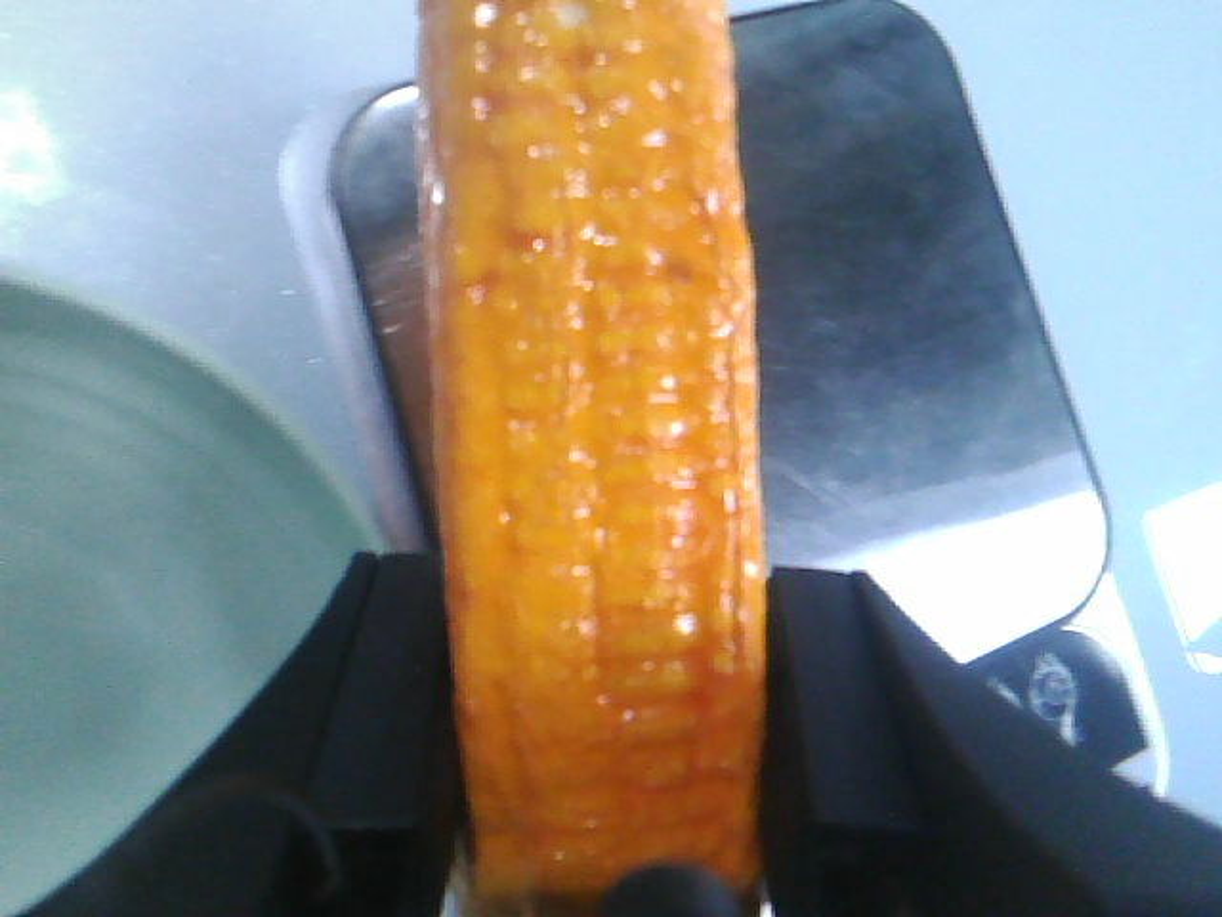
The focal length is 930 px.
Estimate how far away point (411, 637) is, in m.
0.09
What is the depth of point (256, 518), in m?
0.17
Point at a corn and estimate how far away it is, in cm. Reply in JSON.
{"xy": [592, 287], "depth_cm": 8.6}
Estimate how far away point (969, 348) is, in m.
0.20
